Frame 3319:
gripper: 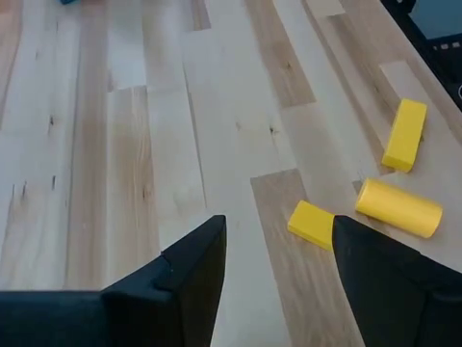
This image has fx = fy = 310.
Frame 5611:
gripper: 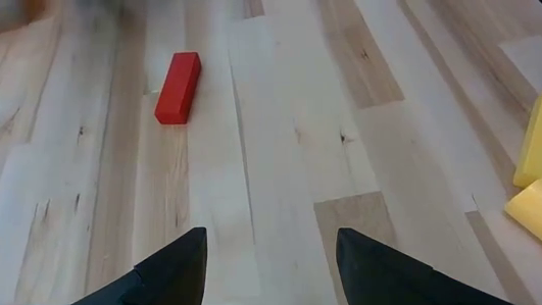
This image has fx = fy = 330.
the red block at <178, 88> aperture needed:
0.029 meters.
